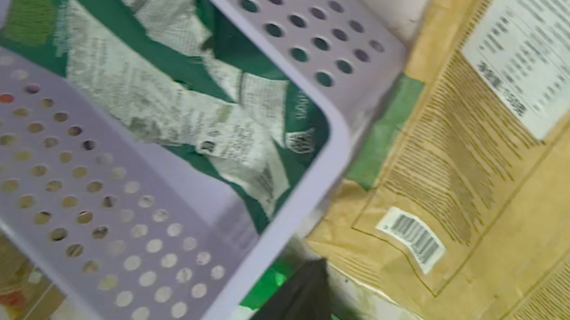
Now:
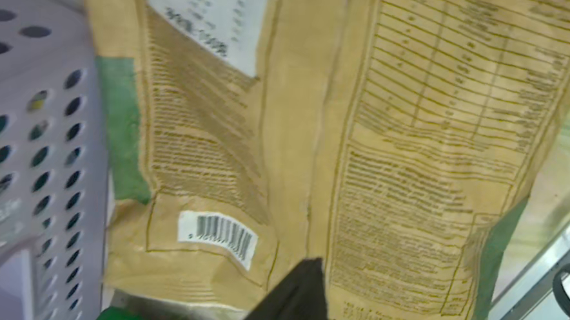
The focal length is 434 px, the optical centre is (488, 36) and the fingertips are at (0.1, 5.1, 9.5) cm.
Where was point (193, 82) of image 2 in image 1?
[467, 118]
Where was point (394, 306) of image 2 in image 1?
out of view
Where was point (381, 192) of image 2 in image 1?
out of view
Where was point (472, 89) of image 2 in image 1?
out of view
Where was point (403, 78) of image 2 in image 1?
out of view
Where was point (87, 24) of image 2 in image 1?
[408, 51]
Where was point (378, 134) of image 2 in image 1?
out of view
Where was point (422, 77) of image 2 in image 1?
out of view
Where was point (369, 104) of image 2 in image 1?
out of view
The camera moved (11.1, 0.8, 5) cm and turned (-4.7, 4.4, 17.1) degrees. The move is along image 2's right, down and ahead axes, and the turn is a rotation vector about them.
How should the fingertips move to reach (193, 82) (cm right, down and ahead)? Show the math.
Match in image 1: (467, 118)
Lens distortion: small
With the camera's turn undone = (467, 118) rotated by (4.7, -4.4, -17.1) degrees = (454, 90)
Disparity in x = 454 − 193 = 261 px
Pixels from centre = 454 − 488 = -34 px
Depth = (focal length × move right − pixels from centre × move ahead) / disparity = (434 × 11.1 − (-34) × 5) / 261 = (4817.4 − (-170)) / 261 = 4987.4 / 261 = 19.1 cm
Right of the camera = (x − centre x) × depth / focal length = (193 − 488) × 19.1 / 434 = -13.0 cm
Down from the camera = (y − centre y) × depth / focal length = (82 − 36) × 19.1 / 434 = 2.0 cm
Offset = (right, down, depth) − fingertips = (-13.0, 2.0, 19.1) − (0.1, 5.1, 9.5) = (-13.1, -3.1, 9.6) cm
Between the fingers? no
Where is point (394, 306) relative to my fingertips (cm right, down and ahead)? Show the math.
Match in image 1: out of view, so can't triangulate
Estimated depth ≈ 20.8 cm
Right of the camera ≈ -4.5 cm
Down from the camera ≈ 12.1 cm
Offset = (right, down, depth) − fingertips = (-4.5, 12.1, 20.8) − (0.1, 5.1, 9.5) = (-4.6, 7.0, 11.3) cm
Between the fingers? no
